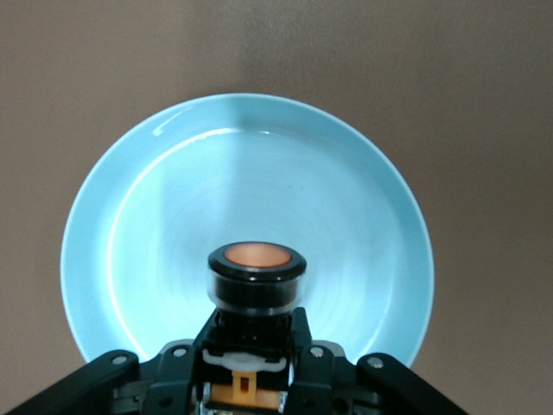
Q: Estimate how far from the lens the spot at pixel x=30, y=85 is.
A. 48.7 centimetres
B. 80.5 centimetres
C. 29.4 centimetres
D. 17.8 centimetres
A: D
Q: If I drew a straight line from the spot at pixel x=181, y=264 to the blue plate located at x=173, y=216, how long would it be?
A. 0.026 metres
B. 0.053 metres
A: A
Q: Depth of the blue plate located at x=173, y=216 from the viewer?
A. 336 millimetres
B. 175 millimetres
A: B
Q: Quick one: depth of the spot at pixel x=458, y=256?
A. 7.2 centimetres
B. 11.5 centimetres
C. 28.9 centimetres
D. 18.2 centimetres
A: D
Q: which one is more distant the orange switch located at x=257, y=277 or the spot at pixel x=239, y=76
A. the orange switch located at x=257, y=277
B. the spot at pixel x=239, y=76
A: B
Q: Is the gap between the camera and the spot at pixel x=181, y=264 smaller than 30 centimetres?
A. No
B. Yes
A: B
